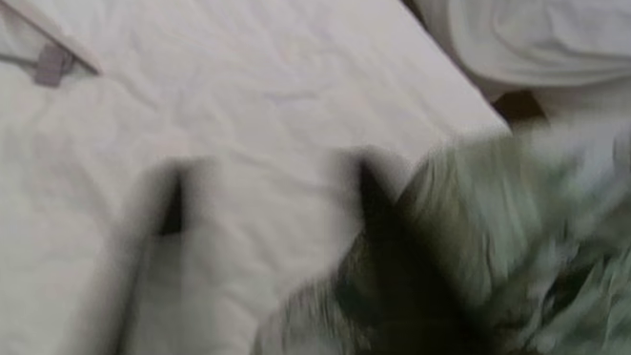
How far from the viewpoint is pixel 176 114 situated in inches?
27.86

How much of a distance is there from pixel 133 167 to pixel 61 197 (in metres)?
0.084

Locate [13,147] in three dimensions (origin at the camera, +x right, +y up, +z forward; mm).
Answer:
(-319, 32, 614)

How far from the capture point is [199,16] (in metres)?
0.819

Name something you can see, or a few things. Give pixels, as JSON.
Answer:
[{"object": "shirt", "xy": [559, 280]}]

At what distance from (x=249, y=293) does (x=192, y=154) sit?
0.180 meters

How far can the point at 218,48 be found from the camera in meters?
0.793

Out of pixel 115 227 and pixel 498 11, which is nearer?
pixel 115 227

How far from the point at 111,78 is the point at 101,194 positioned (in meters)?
0.168

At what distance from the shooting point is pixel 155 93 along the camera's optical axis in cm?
71.8

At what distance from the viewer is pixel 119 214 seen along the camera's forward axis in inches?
24.04

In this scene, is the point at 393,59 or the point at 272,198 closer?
the point at 272,198

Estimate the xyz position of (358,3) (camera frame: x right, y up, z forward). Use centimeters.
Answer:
(5.7, 25.4, 93.9)

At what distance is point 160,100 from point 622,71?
87.7cm

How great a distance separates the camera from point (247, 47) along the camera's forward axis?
2.659 feet

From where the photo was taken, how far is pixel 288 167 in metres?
0.710

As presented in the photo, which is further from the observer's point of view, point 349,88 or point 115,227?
point 349,88

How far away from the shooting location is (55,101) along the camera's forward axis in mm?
668
